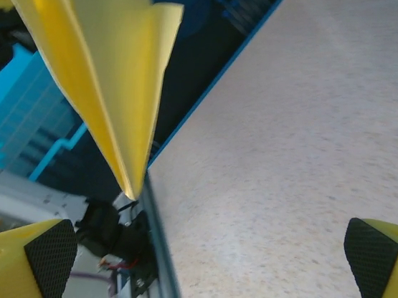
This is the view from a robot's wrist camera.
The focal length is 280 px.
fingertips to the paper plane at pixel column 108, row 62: 8 centimeters.
